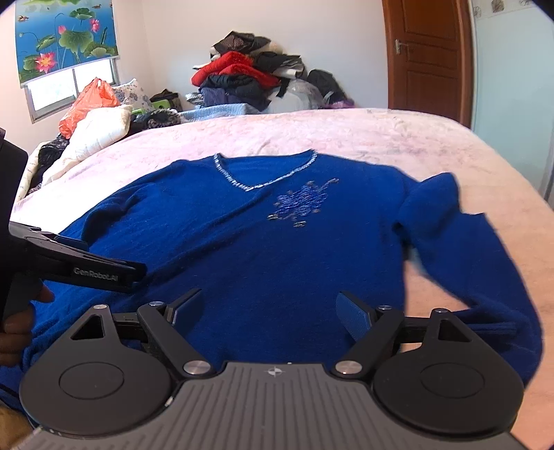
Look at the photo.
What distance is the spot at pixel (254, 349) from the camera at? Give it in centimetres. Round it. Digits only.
16
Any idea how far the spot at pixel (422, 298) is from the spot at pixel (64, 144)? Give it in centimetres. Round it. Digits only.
141
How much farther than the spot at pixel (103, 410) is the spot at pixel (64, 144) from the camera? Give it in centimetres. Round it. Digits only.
85
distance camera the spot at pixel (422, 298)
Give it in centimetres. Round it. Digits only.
18
